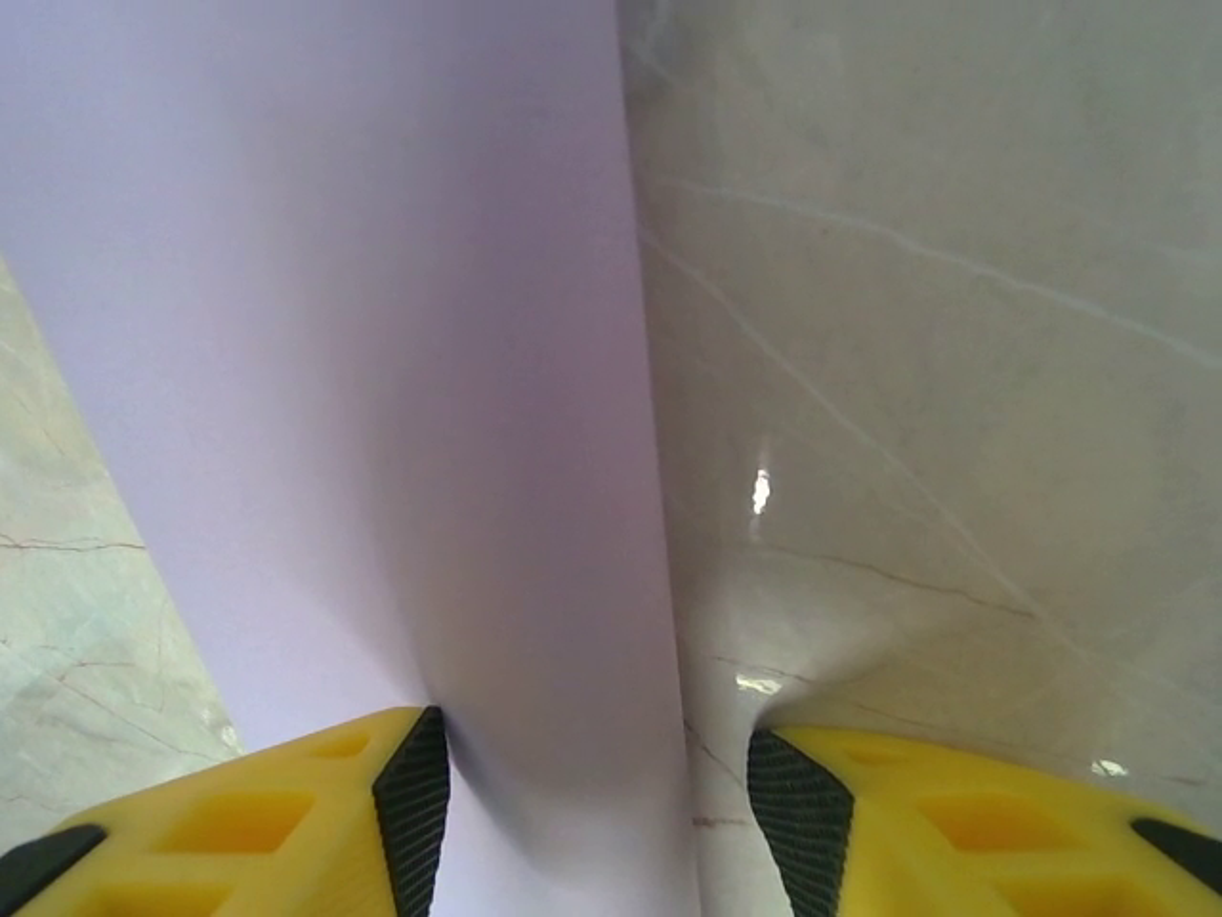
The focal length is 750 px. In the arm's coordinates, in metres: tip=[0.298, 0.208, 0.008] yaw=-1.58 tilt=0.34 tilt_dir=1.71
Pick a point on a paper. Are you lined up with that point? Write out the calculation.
Paper: pixel (319, 243)
Going straight down, the gripper lands at: (620, 728)
Error right in the picture ~ -0.031 m
Error up in the picture ~ 0.060 m
Picture right, in the arm's axes = (cos(yaw), sin(yaw)) = (cos(-1.58), sin(-1.58)) = (-0.009, -1.000)
Picture up, in the arm's axes = (-sin(yaw), cos(yaw)) = (1.000, -0.009)
Move = error right * picture right + error up * picture up = -0.031 * (-0.009, -1.000) + 0.060 * (1.000, -0.009) = (0.060, 0.030) m
Goal = tip + move = (0.298, 0.208) + (0.060, 0.030) = (0.358, 0.238) m
Distance to move = sqrt(0.060**2 + 0.030**2) = 0.067 m
Lined up (within 0.02 m)? 0.067 >= 0.02, so no
